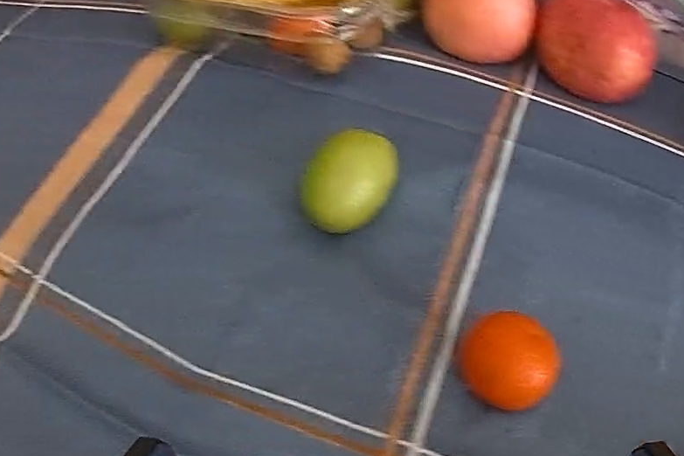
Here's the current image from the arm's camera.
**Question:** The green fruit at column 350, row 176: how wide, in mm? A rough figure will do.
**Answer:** ~39mm.

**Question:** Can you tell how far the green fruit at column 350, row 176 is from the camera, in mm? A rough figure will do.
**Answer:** ~231mm.

